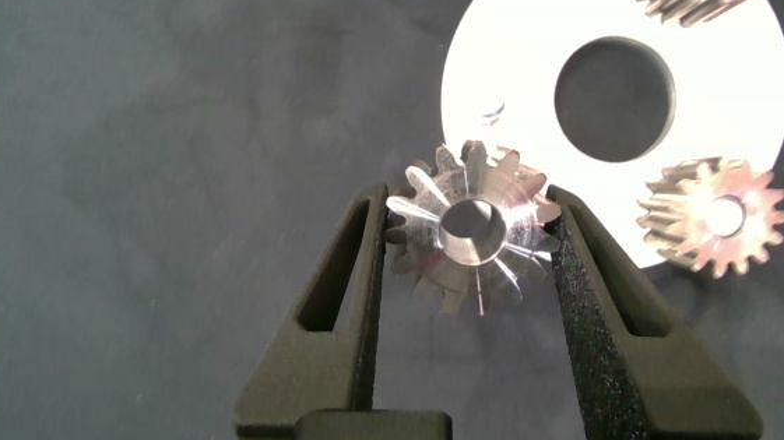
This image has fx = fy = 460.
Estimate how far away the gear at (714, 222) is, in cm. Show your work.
Real size ≈ 4.2 cm
Opposite edges: (714, 158), (714, 274)
Apparent size = 274 − 158 = 116 px
Distance = focal length × real size / apparent size = 460 × 4.2 / 116 = 16.7 cm
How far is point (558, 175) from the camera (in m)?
0.183
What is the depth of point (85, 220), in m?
0.196
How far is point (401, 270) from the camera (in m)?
0.111
